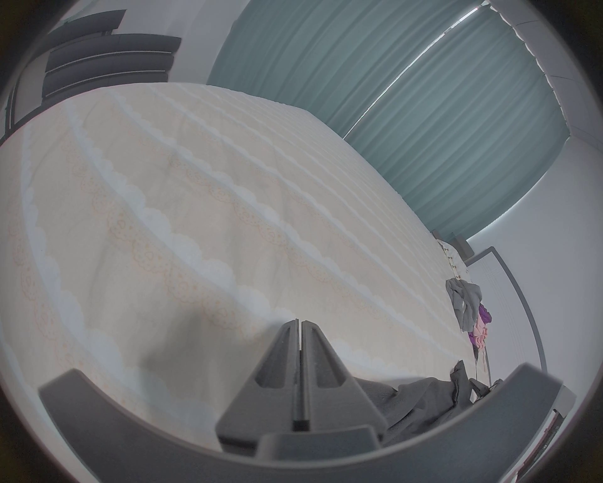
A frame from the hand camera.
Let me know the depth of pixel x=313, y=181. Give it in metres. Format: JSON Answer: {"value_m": 0.263}
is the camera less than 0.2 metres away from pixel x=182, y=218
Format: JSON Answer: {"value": true}
